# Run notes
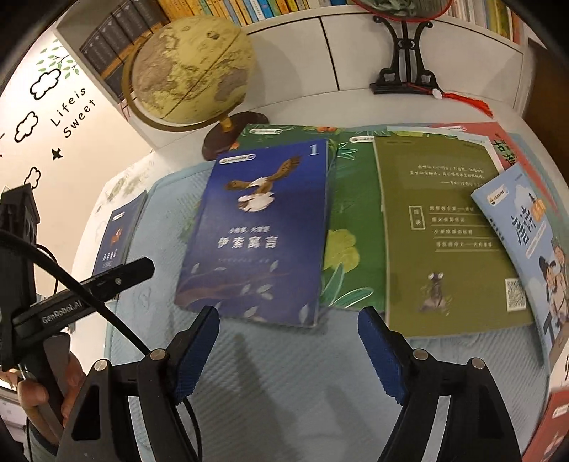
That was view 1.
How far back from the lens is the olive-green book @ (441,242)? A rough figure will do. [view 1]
about 164 mm
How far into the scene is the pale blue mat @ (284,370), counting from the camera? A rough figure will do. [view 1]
about 178 mm
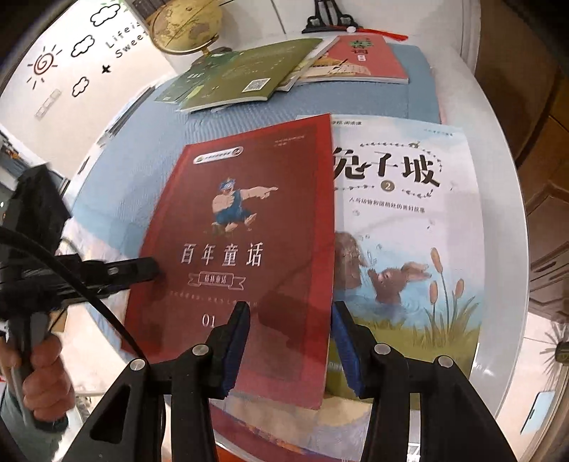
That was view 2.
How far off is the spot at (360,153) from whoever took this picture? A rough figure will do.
about 162 mm
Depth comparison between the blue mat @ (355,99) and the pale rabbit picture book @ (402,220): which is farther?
the blue mat
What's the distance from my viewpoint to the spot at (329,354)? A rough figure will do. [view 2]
about 119 mm
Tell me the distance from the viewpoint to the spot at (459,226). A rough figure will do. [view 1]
about 161 mm
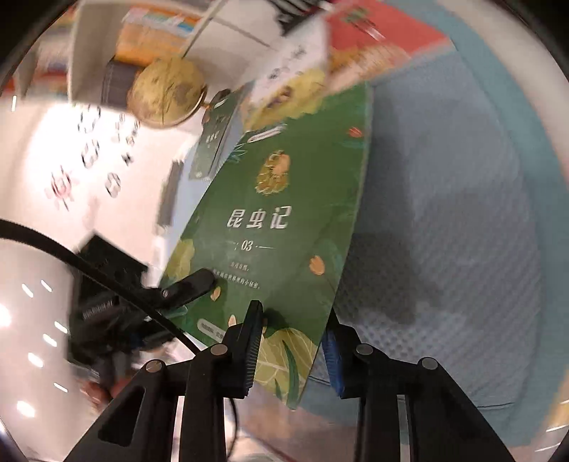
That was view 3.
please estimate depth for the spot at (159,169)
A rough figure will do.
about 1634 mm
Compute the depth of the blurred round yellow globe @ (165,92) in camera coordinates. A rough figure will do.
about 344 mm
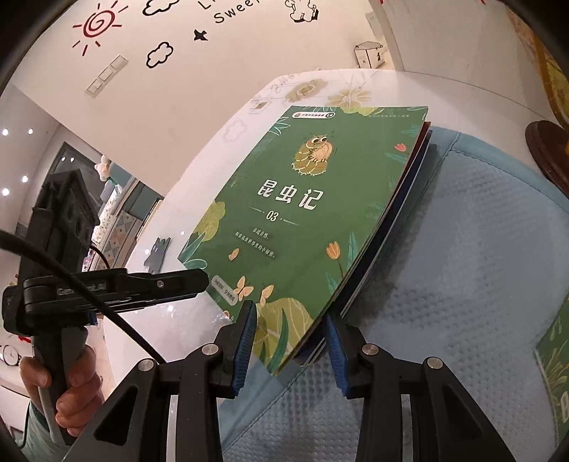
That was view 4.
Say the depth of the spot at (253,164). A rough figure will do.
about 206 mm
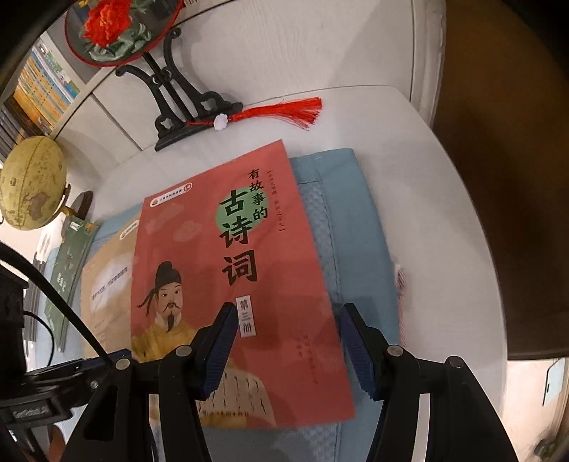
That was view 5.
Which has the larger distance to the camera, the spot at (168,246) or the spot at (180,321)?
the spot at (168,246)
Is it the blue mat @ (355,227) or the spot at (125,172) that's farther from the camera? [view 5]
the spot at (125,172)
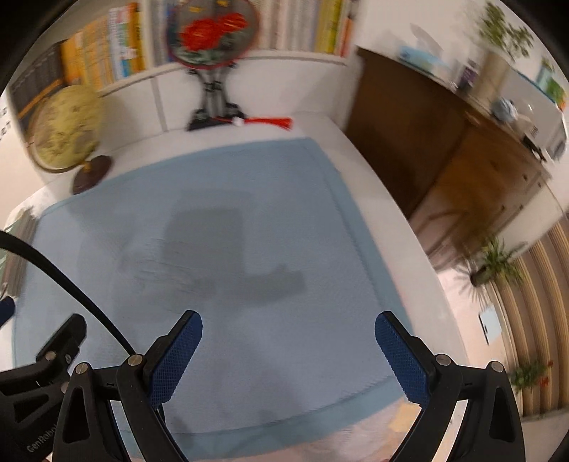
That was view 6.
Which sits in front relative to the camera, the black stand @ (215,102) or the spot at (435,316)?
the spot at (435,316)
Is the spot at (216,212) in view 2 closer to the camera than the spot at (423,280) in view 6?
yes
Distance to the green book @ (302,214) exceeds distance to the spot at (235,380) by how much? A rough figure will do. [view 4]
about 81 mm
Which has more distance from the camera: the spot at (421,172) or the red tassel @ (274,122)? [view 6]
the red tassel @ (274,122)
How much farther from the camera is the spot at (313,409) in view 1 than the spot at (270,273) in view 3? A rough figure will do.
33 mm
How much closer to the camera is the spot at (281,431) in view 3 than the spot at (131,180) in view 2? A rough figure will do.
94 mm
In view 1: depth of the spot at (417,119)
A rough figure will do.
about 256 mm
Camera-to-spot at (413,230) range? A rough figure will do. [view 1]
about 178 mm
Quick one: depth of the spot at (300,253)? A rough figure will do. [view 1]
about 214 mm
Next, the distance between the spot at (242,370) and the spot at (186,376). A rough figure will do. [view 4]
about 24 mm
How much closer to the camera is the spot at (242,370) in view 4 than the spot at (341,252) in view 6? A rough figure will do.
224 mm
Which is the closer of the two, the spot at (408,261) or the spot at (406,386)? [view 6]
the spot at (406,386)
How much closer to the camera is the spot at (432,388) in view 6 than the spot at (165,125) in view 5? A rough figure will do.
229 mm
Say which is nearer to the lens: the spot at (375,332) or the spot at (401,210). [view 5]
the spot at (375,332)
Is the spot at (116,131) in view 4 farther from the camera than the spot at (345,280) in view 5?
yes
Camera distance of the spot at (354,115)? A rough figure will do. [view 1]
about 297 mm
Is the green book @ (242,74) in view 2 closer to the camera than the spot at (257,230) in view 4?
no
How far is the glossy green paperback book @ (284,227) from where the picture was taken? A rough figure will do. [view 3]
about 130 mm
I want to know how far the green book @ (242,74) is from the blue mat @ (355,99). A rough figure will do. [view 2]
about 194 mm
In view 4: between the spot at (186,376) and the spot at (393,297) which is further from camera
the spot at (393,297)
